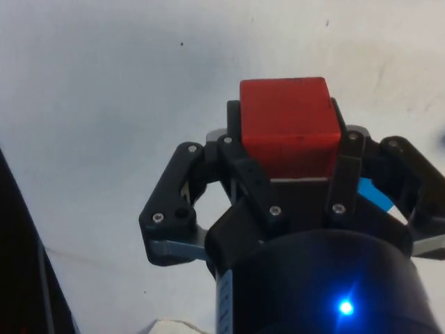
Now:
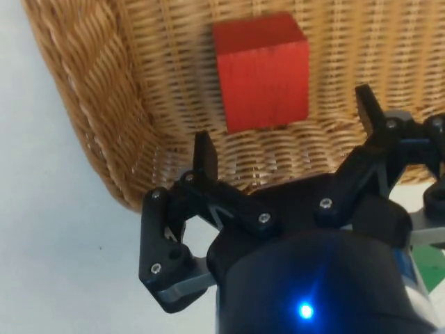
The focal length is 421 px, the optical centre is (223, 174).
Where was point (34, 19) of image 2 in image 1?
out of view
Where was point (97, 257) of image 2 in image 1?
[174, 56]
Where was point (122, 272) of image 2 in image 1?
[192, 87]
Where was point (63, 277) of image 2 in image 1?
[124, 75]
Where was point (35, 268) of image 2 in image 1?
[95, 52]
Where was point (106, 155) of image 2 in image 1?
out of view
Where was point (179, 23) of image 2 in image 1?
out of view
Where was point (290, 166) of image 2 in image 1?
out of view
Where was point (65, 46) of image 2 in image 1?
out of view
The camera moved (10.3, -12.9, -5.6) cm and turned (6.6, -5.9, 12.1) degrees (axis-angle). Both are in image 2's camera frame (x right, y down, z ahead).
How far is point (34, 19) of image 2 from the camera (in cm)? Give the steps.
Match in image 1: out of view, so can't triangulate
Estimated depth ≈ 20.7 cm
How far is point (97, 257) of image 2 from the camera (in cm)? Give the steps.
Match in image 1: (174, 56)
Lens distortion: small
With the camera's turn undone = (174, 56) rotated by (-6.6, 5.9, -12.1) degrees = (200, 115)
Parallax in y = 115 - 257 = -142 px
Pixels from centre = 115 - 174 = -59 px
Depth = (focal length · move down - pixels from centre · move ahead) / parallax = (421 · (-12.9) - (-59) · (-5.6)) / (-142) = (-5430.9 - 330.4) / (-142) = -5761.3 / (-142) = 40.6 cm
